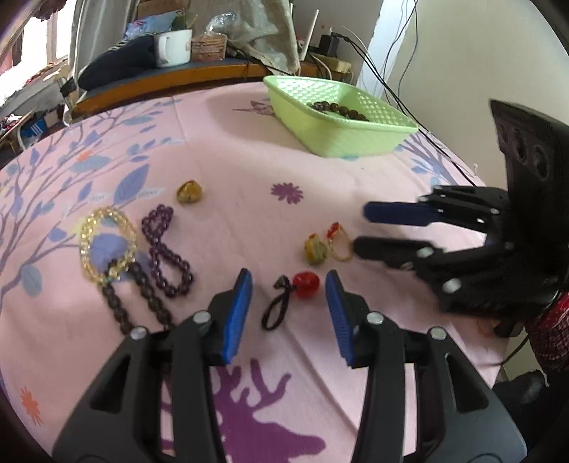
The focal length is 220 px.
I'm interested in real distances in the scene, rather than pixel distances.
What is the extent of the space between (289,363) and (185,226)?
4.30 inches

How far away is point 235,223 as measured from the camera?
15.0 centimetres

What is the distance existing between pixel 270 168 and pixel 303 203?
0.050 metres

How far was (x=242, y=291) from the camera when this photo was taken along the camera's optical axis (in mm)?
97

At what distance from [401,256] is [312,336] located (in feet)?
0.224

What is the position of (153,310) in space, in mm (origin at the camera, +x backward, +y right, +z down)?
(-98, -75, 47)

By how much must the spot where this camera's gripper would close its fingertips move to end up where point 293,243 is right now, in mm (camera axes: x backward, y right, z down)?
(-17, 3, -22)

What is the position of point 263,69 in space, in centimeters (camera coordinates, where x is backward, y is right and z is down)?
(-39.0, -5.5, -33.9)

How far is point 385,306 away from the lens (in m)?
0.128

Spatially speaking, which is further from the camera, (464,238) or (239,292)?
(464,238)

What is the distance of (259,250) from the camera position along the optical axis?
0.139 meters

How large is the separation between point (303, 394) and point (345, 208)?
140mm

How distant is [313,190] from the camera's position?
0.608 feet

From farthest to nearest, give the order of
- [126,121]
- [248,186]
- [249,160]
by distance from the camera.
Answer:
[126,121], [249,160], [248,186]

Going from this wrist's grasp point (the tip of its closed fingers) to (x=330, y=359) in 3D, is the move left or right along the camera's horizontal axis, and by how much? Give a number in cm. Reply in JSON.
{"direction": "right", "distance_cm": 2.3}

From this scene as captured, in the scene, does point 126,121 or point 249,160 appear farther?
point 126,121

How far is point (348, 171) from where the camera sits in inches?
8.49

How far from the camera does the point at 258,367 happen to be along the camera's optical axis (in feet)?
0.309

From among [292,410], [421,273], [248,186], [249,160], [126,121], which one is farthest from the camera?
[126,121]

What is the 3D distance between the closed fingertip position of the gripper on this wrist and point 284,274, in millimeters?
6

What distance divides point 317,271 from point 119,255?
134 millimetres

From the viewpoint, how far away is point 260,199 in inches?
6.61

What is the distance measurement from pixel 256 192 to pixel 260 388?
5.41 inches

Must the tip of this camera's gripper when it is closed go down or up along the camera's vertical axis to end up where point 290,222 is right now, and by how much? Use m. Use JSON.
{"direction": "up", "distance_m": 0.036}

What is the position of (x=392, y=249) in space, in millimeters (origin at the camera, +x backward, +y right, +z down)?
(-121, 62, 15)

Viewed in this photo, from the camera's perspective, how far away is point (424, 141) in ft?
1.148

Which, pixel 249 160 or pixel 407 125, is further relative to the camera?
pixel 407 125
